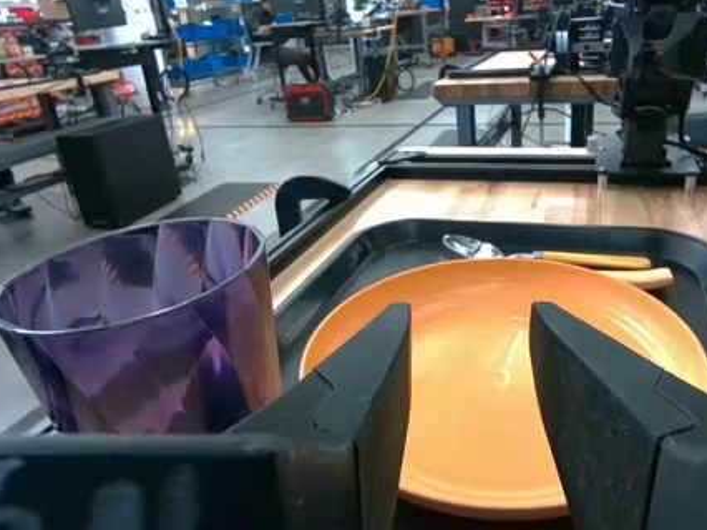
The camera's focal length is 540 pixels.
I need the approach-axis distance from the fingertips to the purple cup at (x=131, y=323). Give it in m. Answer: 0.042 m
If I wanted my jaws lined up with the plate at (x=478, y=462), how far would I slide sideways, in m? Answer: right: 0.017 m
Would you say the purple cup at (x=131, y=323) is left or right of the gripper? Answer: left
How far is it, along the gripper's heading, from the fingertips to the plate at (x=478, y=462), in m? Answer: 0.135 m
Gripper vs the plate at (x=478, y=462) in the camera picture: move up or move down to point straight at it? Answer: down
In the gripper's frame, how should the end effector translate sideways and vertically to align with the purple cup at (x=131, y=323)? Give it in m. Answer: left: 0.098 m / down: 0.023 m
